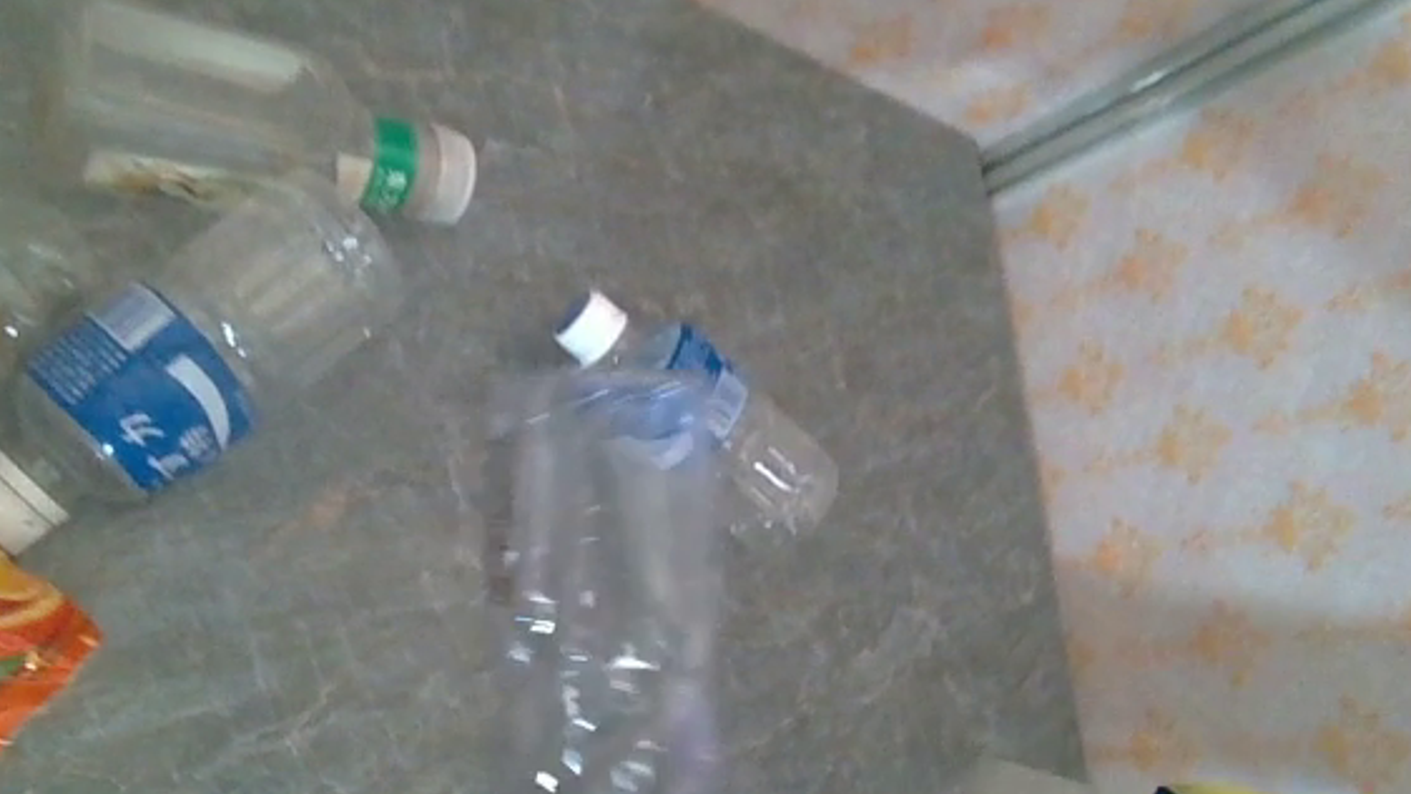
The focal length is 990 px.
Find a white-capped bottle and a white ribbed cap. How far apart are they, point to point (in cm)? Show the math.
White-capped bottle: pixel (782, 471), depth ≈ 48.0 cm
White ribbed cap: pixel (596, 320), depth ≈ 45.5 cm
Offset across the image ≈ 11.3 cm
Depth offset = 48.0 - 45.5 = 2.5 cm
Straight-line distance = √(offset across the image² + depth offset²) = √(11.3² + 2.5²) = 11.6 cm
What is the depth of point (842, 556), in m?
0.594
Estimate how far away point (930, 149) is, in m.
0.769
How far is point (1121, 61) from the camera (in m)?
0.734
